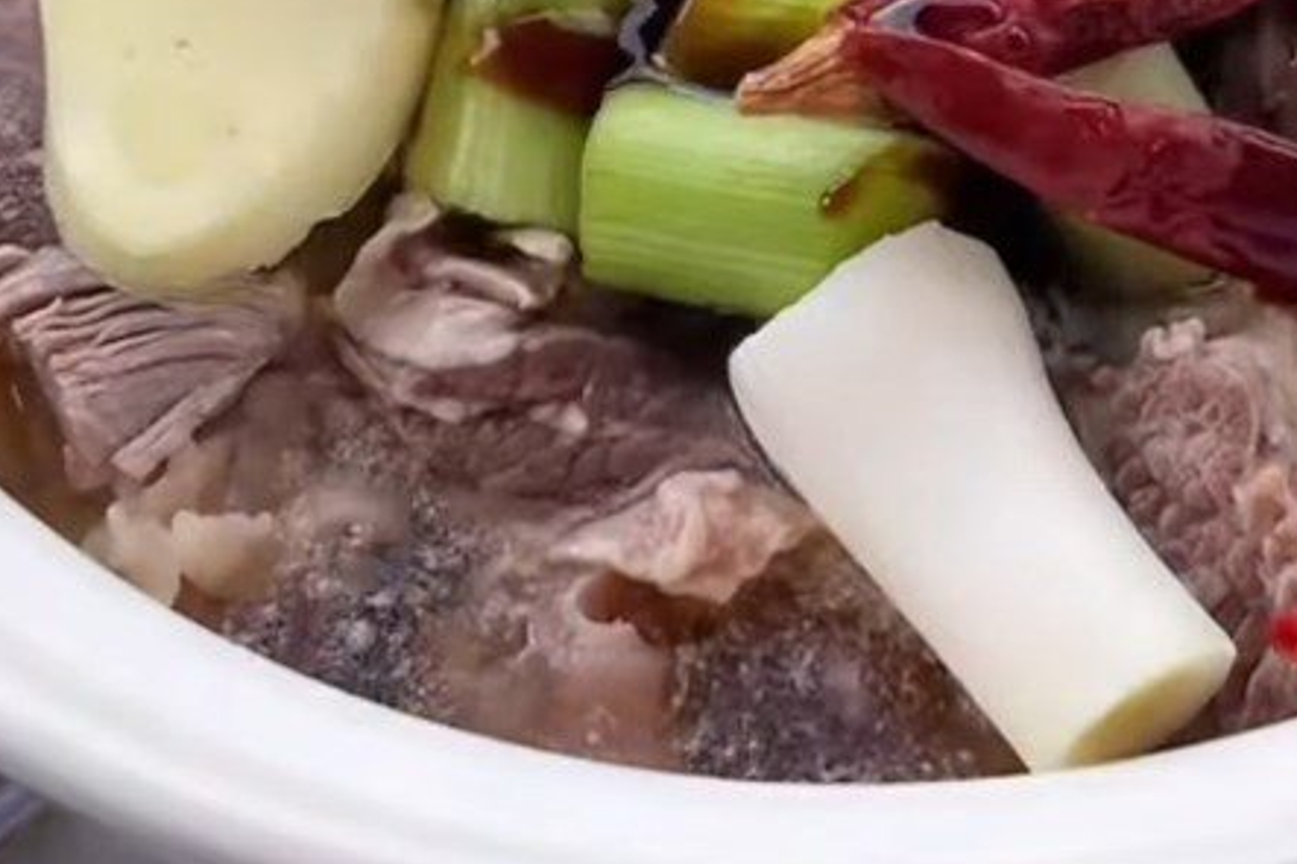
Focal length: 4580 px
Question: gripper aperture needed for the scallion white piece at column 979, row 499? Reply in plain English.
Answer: To fit around the scallion white piece at column 979, row 499, the fingers should spread 0.8 inches.

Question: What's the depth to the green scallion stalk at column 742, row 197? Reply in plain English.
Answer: The camera is separated from the green scallion stalk at column 742, row 197 by 14.8 inches.

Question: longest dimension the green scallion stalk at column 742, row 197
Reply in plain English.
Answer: The actual length of the green scallion stalk at column 742, row 197 is close to 1.2 inches.

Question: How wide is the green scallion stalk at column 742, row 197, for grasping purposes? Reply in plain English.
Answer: The width of the green scallion stalk at column 742, row 197 is 0.7 inches.

